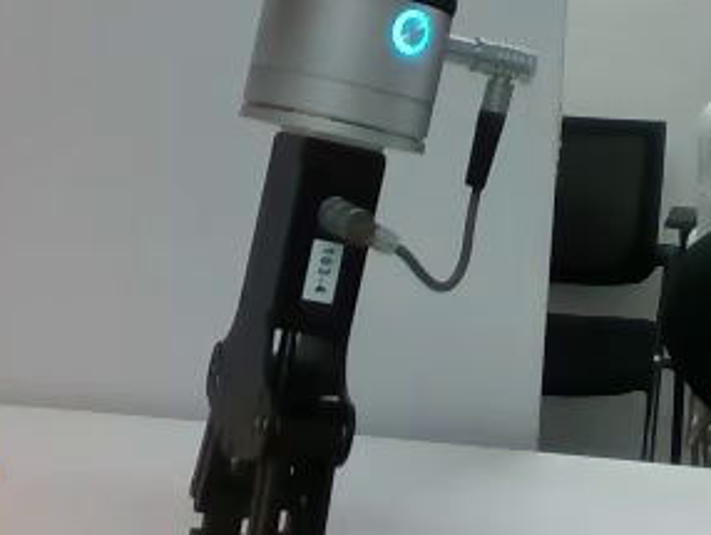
**Question:** What's the depth of the spot at [115, 349] in this frame in cm?
**Answer:** 85.3 cm

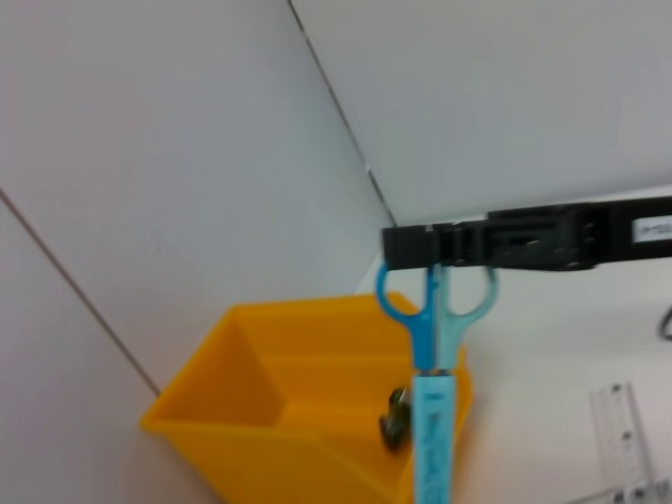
**Question:** What's the depth of the yellow can at pixel [305, 398] in this frame in cm?
**Answer:** 61.0 cm

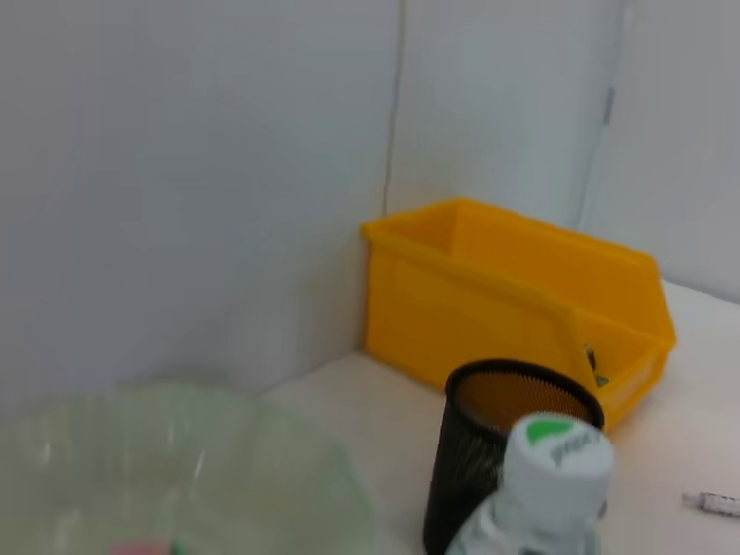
**Question:** What's the depth of the spot at [554, 461] in this frame in cm?
**Answer:** 21.1 cm

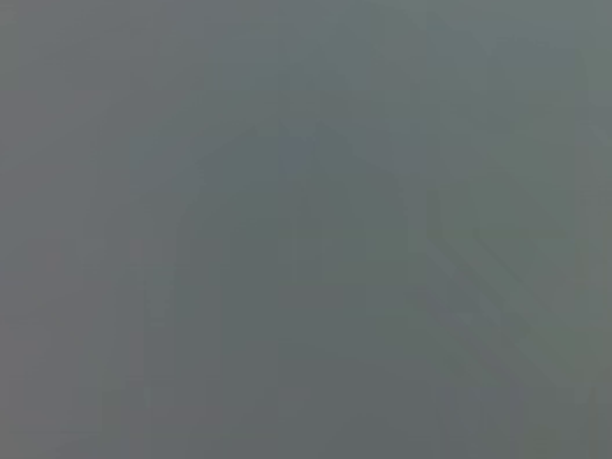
**Question:** What's the depth of the plain pale wall at pixel [288, 110] in this frame in cm?
**Answer:** 29.6 cm

